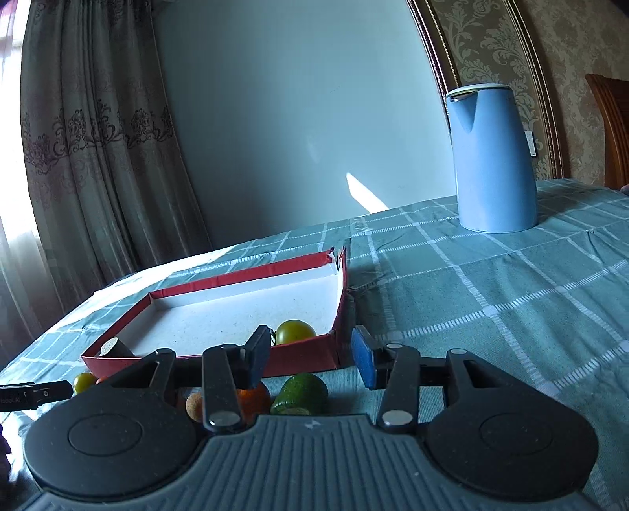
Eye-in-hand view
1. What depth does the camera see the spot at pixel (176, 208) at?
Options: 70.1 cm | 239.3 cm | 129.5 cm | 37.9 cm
129.5 cm
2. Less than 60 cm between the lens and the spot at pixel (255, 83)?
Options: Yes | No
No
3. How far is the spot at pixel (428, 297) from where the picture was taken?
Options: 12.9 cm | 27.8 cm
27.8 cm
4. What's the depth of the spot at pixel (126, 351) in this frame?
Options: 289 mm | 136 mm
289 mm
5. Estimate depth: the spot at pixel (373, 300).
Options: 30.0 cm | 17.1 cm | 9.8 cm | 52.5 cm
30.0 cm
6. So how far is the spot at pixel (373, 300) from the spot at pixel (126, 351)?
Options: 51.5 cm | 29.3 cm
29.3 cm
